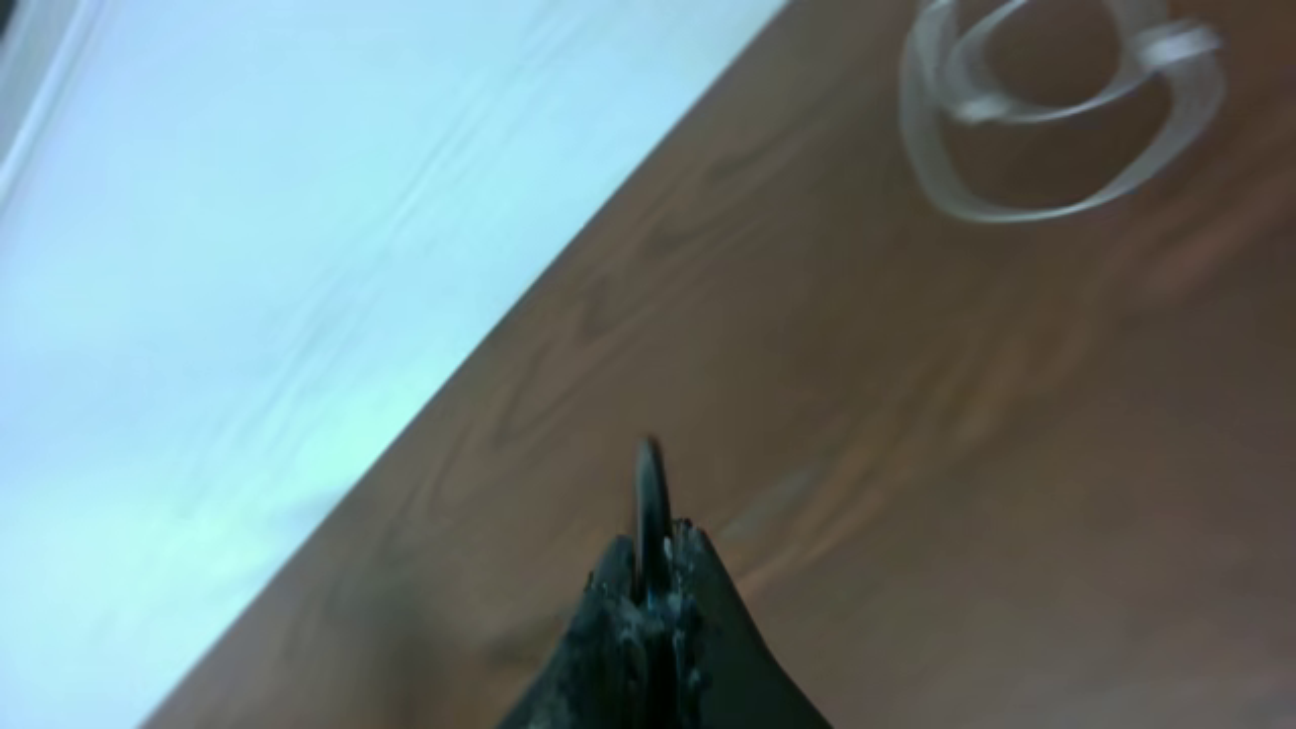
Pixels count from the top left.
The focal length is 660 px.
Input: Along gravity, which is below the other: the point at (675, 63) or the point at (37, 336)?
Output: point at (675, 63)
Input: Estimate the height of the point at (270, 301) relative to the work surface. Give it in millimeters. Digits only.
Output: 196
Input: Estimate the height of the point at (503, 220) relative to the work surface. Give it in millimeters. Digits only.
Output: 77
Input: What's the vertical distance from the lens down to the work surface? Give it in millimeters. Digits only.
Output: 399
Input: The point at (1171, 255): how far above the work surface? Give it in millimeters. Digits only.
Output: 0
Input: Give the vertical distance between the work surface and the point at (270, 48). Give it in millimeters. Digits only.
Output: 282
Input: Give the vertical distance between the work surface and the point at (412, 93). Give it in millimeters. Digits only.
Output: 199
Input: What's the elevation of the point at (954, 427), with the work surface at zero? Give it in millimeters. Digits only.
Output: 0
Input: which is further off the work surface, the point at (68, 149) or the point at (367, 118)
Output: point at (68, 149)
